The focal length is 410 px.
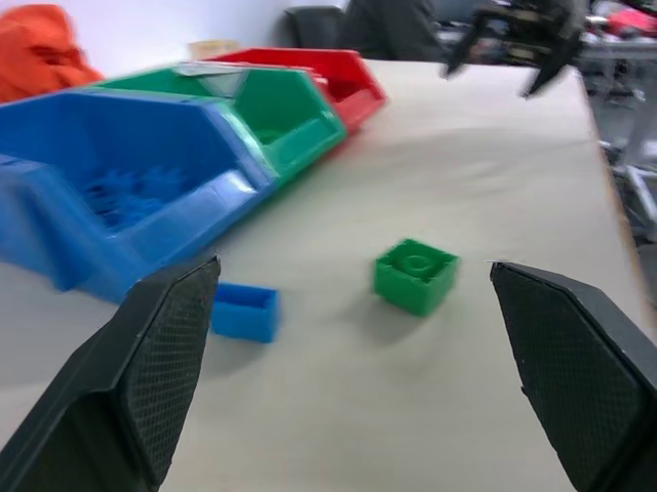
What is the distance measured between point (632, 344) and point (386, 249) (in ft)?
0.610

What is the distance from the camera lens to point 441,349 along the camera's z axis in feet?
0.595

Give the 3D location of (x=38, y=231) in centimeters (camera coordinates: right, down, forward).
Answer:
(-14.0, -0.8, 19.3)

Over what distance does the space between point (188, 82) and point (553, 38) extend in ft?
1.097

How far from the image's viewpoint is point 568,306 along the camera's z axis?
7.1 centimetres

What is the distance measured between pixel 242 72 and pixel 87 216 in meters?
0.245

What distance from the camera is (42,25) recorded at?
0.495 meters

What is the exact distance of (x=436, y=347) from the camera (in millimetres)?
182

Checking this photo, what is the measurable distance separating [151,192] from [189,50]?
67.3cm

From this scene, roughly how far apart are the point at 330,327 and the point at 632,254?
0.190m

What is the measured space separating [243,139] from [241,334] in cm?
13.7

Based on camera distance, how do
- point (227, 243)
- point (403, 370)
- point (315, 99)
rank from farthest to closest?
1. point (315, 99)
2. point (227, 243)
3. point (403, 370)

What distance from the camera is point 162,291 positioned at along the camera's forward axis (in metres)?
0.073

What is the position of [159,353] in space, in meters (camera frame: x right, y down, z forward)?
(-0.028, 0.018, 0.067)

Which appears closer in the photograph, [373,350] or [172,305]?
[172,305]

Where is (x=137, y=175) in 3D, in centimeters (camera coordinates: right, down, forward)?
(-15.0, -5.7, 31.7)

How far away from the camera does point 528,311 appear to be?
0.085 m

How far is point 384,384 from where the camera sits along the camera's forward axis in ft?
0.545

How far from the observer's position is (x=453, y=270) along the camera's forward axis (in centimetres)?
20.3

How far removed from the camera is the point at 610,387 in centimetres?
6.1

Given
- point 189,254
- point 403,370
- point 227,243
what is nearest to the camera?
point 403,370

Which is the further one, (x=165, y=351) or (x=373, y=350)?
(x=373, y=350)

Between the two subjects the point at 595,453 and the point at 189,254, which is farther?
the point at 189,254
